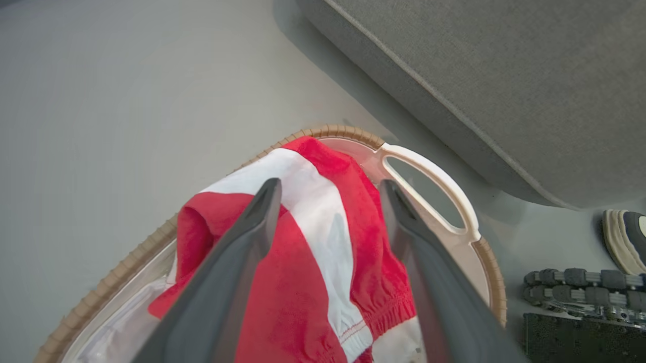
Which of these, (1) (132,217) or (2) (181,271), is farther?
(1) (132,217)

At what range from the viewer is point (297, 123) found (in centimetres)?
37.3

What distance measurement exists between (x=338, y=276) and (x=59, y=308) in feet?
0.973

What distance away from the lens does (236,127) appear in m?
0.345

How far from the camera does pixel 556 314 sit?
327 mm

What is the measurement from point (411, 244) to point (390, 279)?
0.379 feet

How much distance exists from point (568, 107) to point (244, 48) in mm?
420

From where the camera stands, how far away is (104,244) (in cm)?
26.0

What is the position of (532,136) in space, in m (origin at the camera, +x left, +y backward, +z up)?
(-0.229, -0.262, 0.040)

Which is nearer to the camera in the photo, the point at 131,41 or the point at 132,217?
the point at 132,217

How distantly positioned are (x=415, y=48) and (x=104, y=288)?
34.5 cm

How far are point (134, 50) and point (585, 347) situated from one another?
0.681 metres

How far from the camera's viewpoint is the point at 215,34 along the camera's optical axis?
1.268ft

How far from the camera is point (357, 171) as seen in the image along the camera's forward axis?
0.676 feet

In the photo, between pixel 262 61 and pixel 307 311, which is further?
pixel 262 61

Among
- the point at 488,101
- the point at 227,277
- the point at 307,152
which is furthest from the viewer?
the point at 488,101

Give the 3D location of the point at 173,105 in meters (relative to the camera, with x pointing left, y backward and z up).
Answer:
(0.204, -0.332, 0.093)

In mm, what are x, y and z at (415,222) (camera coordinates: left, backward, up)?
(-31, -83, -17)

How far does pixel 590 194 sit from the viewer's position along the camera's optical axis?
267 mm

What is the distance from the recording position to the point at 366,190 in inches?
7.83

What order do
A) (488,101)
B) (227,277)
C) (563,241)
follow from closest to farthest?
(227,277), (488,101), (563,241)

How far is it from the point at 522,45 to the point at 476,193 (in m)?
0.261

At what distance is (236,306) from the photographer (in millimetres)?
66
